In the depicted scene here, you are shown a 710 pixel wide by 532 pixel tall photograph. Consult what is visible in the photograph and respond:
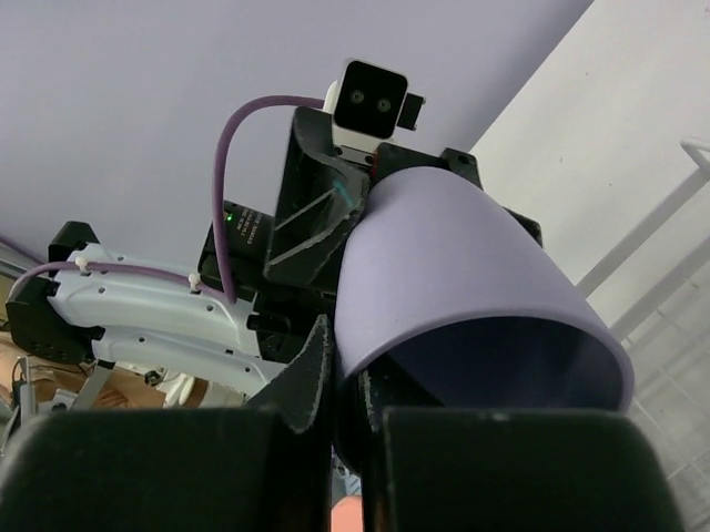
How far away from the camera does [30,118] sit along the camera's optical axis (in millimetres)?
598

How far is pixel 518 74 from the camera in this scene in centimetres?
67.0

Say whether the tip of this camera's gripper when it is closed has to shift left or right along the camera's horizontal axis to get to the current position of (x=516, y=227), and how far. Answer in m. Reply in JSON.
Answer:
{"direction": "right", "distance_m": 0.052}

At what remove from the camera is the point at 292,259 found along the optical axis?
0.183 metres

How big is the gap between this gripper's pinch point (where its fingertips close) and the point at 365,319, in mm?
44

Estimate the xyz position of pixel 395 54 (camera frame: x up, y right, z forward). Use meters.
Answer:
(0.310, 0.062, 0.629)

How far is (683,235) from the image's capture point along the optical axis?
34.4 cm

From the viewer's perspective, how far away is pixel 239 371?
445mm

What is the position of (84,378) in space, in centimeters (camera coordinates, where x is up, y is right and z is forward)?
(-21.2, -51.0, 81.7)

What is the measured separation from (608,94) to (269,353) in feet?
1.520

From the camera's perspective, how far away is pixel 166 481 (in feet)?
0.102

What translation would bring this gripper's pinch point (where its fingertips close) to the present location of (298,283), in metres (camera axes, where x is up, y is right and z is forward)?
(0.013, -0.023, 0.049)

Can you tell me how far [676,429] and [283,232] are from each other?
11.51 inches

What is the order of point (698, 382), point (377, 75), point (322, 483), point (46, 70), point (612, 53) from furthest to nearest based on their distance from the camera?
point (46, 70)
point (612, 53)
point (698, 382)
point (377, 75)
point (322, 483)

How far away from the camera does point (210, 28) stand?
0.575 m

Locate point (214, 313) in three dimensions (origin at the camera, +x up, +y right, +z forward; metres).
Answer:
(-0.038, -0.114, 0.356)

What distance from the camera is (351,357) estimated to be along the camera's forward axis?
0.101 metres

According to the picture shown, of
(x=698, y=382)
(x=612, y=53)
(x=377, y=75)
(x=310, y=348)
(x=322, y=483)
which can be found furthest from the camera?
(x=612, y=53)

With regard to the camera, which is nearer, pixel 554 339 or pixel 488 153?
pixel 554 339

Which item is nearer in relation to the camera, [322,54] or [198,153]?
[322,54]

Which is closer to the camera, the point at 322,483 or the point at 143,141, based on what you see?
the point at 322,483

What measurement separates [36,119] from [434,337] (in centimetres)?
69.0

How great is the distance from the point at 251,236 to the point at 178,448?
0.893 ft

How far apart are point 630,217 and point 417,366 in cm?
34.3

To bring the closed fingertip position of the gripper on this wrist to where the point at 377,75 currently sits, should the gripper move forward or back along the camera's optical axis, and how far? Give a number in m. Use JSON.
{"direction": "forward", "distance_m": 0.121}

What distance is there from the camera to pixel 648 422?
0.304 metres

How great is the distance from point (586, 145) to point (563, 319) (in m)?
0.464
